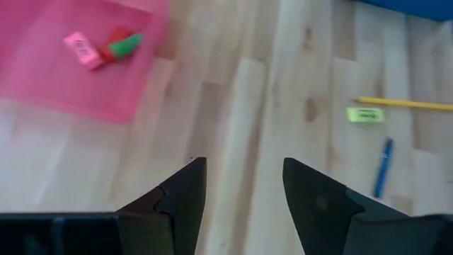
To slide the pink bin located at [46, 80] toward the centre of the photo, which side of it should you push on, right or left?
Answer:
left
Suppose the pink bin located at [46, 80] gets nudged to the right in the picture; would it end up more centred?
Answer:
yes
